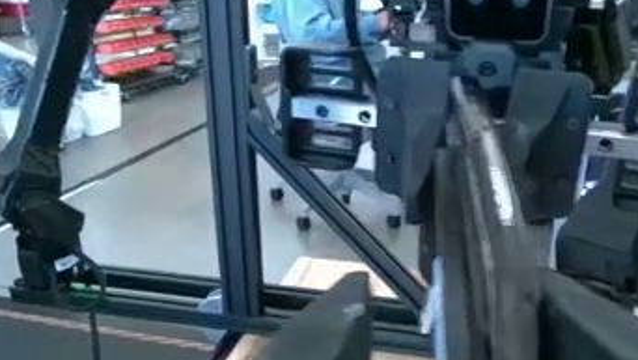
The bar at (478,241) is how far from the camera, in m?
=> 0.098 m
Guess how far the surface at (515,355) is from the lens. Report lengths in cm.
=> 8.5 cm
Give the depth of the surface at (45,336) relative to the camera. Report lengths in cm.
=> 183.5 cm
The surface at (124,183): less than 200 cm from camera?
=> No
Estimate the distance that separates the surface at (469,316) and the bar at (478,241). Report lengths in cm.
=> 1.2 cm
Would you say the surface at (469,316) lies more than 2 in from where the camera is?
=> Yes
